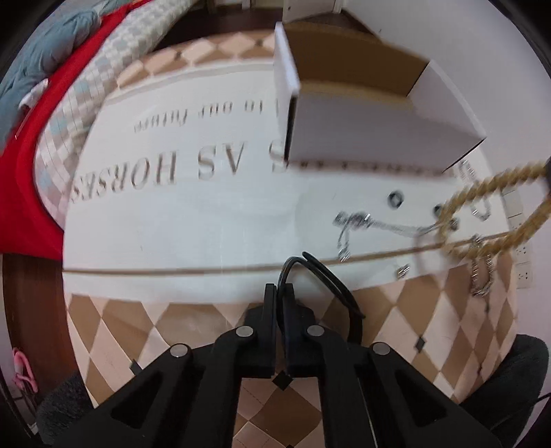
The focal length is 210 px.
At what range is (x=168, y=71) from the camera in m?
0.192

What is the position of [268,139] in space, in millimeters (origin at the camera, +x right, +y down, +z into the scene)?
(-8, -81, 168)

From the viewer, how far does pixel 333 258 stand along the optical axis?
148 mm

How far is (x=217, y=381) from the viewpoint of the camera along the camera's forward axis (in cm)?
5.3

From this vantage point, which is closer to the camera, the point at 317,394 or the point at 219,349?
the point at 219,349

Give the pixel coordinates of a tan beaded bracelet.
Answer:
(492, 186)

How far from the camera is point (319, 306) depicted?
0.458 feet

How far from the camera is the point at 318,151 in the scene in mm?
152

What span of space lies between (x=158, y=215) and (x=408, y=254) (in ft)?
0.673

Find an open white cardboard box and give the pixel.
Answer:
(379, 131)

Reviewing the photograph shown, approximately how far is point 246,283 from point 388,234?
0.116m

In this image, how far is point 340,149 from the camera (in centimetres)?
14.9

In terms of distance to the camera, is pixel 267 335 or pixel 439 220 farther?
pixel 439 220

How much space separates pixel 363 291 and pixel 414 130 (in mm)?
126

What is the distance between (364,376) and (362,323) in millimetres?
81

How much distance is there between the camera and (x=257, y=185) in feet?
0.517

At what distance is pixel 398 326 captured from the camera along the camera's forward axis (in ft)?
0.452

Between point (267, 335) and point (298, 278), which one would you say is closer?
point (267, 335)

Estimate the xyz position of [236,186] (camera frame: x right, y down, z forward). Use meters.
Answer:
(-0.032, -0.036, 0.157)
